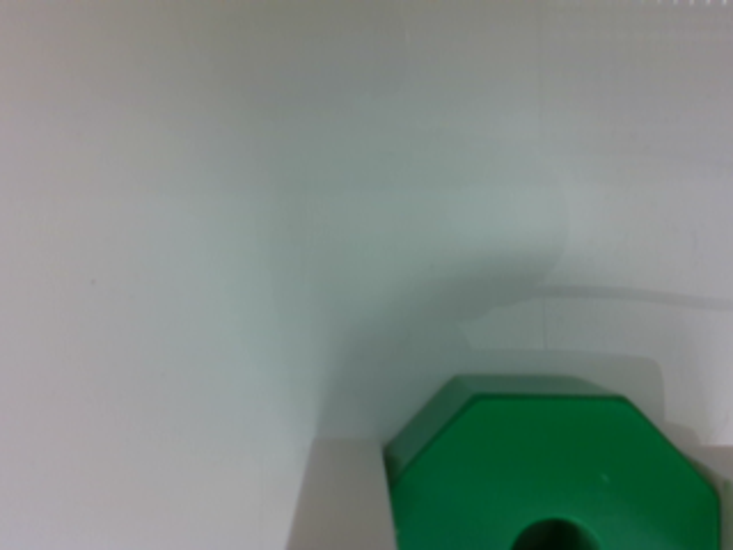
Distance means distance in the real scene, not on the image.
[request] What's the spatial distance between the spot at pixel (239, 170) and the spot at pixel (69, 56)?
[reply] Roughly 43 mm
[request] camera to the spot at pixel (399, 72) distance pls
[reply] Roughly 154 mm
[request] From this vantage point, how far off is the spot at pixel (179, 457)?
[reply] Roughly 150 mm
